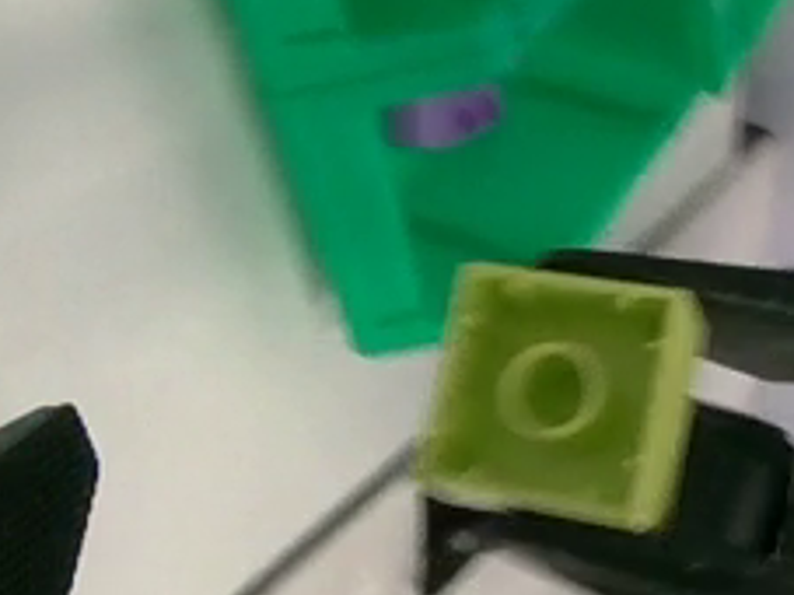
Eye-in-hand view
The yellow-green lego located at (561, 383) appears at a camera distance of 18.2 cm.
The yellow-green lego located at (561, 383) is approximately 3.3 cm in width.
